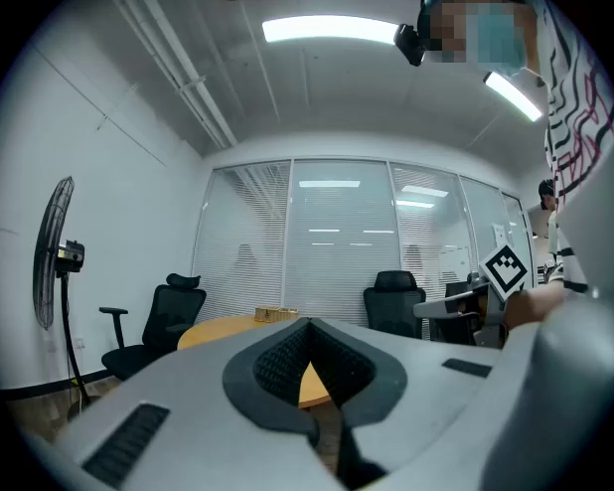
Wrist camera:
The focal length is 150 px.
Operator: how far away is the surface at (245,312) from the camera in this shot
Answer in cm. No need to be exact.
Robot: 138
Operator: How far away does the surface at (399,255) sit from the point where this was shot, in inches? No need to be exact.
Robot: 53
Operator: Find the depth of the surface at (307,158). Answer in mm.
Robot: 1678
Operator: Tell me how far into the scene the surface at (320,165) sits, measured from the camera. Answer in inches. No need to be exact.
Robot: 65
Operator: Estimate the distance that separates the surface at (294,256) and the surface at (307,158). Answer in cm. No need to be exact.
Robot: 120
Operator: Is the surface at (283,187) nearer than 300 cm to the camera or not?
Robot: yes
